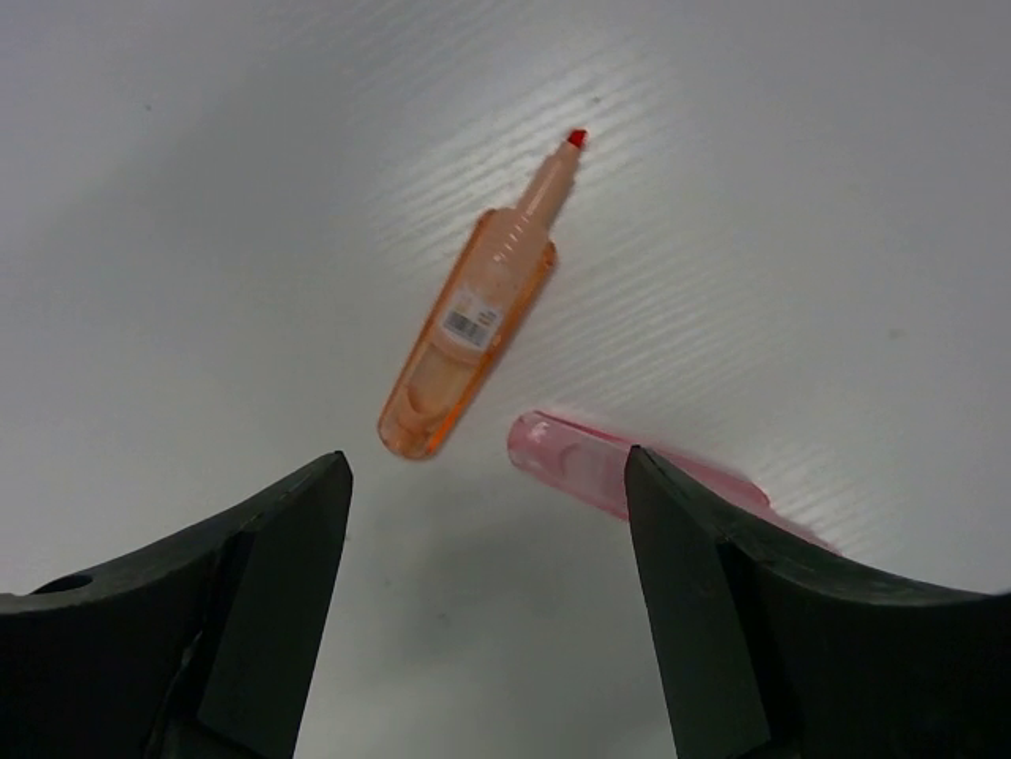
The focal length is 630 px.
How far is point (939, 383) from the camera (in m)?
0.201
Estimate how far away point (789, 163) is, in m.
0.198
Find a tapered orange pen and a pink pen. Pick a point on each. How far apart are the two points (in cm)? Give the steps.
Tapered orange pen: pixel (507, 260), depth: about 19.6 cm
Pink pen: pixel (577, 459), depth: about 20.6 cm
Offset across the image: about 6.8 cm
Depth offset = 20.6 - 19.6 = 1.0 cm
Total distance = sqrt(offset across the image^2 + depth offset^2) = sqrt(6.8^2 + 1.0^2) = 6.9 cm
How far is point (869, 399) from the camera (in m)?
0.203
